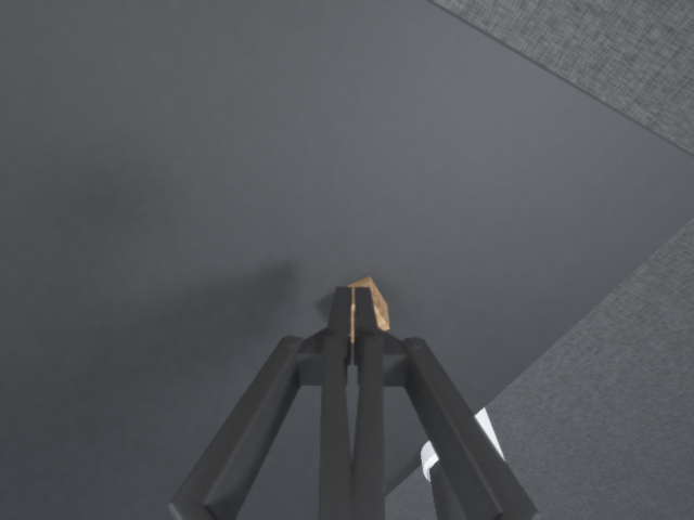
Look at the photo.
**Please verify whether the lens is less than 9 cm from the spot at (297, 199). True or false?**
false

**how far apart the spot at (58, 479) and the spot at (183, 8)
Tell me briefly.**
roughly 62.9 cm

**The spot at (164, 511): less than 20 cm from camera? True or false?**
false

**What's the camera's distance to the spot at (58, 479)? Answer in a sentence.**
I'd estimate 42.9 cm.

**Which is more close to camera, the spot at (230, 28) or the spot at (182, 443)? Answer in a sentence.**
The spot at (230, 28) is nearer the lens.

**How much distance lies between the spot at (106, 200) and the spot at (230, 28), point to point? Tell me briefly.**
Approximately 15.0 cm.

**How far is the spot at (106, 200) from me, looking through this camera? Tell me briefly.**
Around 21.5 cm.

**Depth reading at the spot at (183, 8)? Tell me briefly.**
Close to 15.9 cm.

